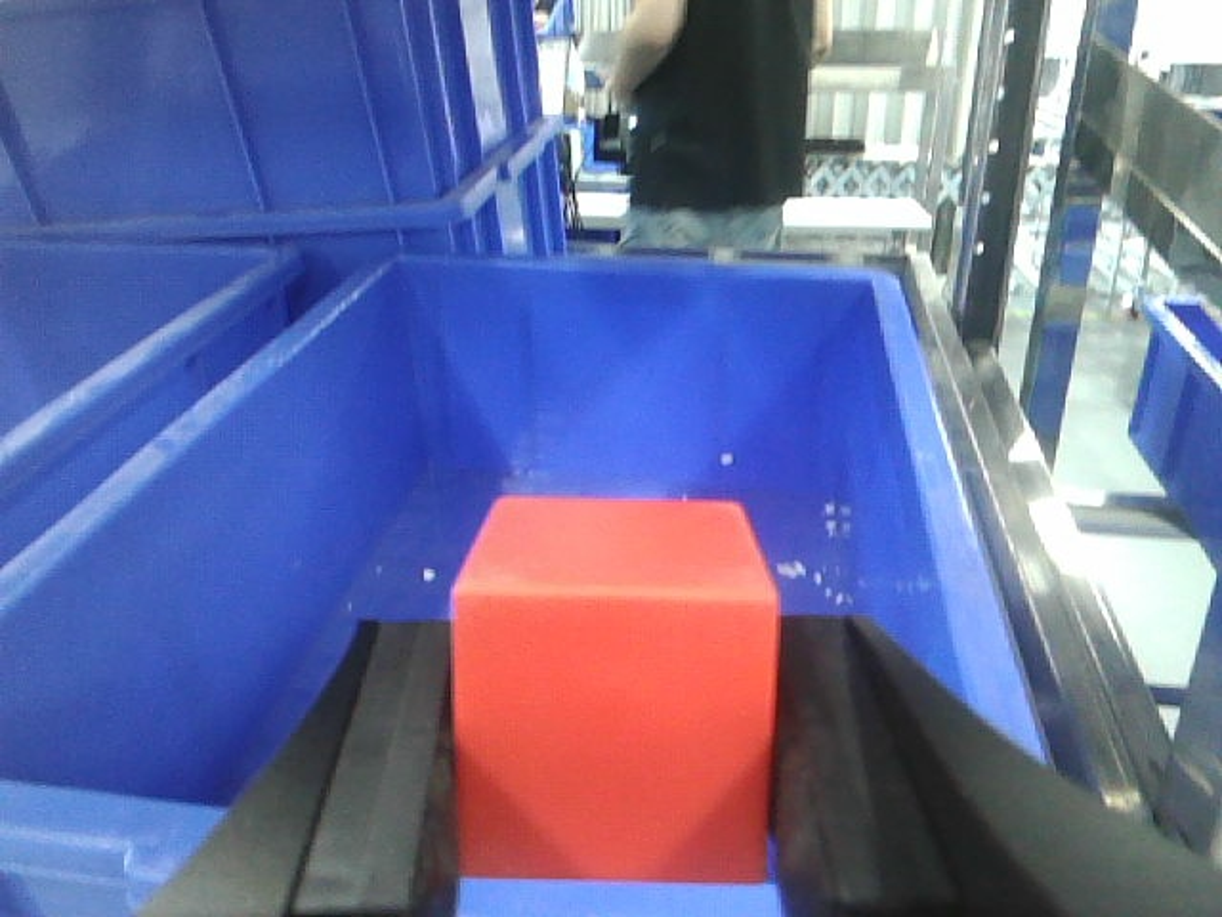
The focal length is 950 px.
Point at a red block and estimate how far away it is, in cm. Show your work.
Pixel: (615, 677)
Edges: (453, 687), (776, 693)
Apparent size = √((776 - 453)² + (693 - 687)²) = 323 px
Actual size ≈ 3.5 cm
Distance = focal length × actual size / apparent size = 950 × 3.5 / 323 = 10.3 cm
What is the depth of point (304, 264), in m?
0.684
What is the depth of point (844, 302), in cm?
62.4
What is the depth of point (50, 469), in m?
0.440
